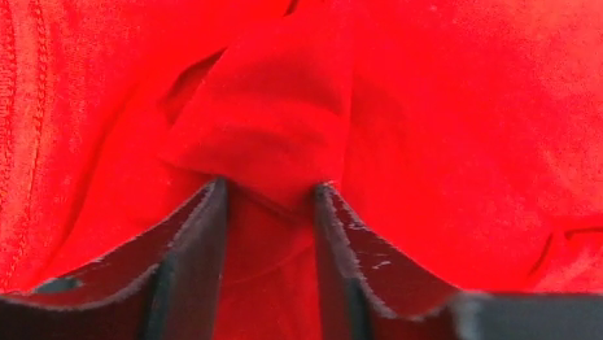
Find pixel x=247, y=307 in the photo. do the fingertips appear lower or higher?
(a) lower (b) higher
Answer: b
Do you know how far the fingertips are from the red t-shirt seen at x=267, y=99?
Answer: 2.9 centimetres
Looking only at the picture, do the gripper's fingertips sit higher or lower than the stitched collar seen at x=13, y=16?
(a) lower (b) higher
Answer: a
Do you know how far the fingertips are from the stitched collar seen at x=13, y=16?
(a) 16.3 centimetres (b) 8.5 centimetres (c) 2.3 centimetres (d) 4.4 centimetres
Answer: b
